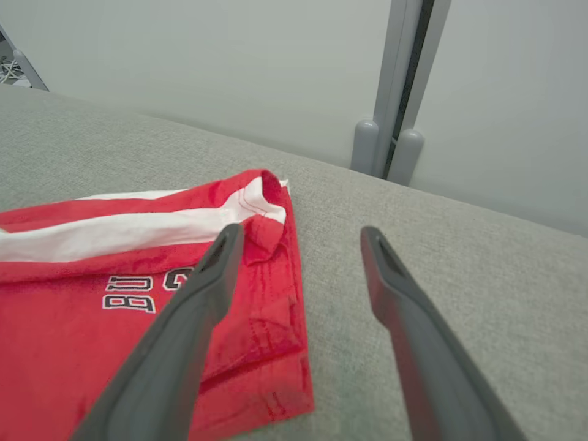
The segment joining the spot at (400, 351) and the hem near (277, 288) has a length of 3.9 in.
The photo places the hem near (277, 288) at a depth of 6.5 in.
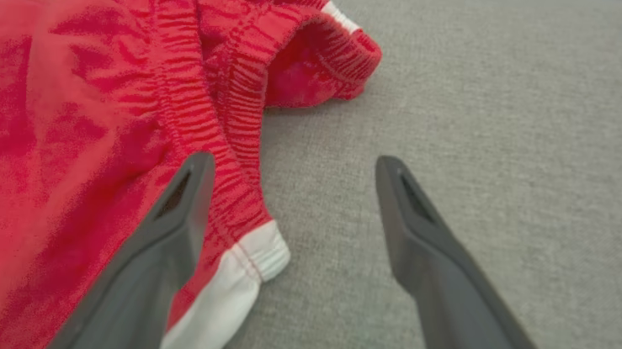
The segment joining the spot at (553, 343) and the white hem near (235, 274) has a length of 3.9 in.
The photo places the white hem near (235, 274) at a depth of 5.0 in.
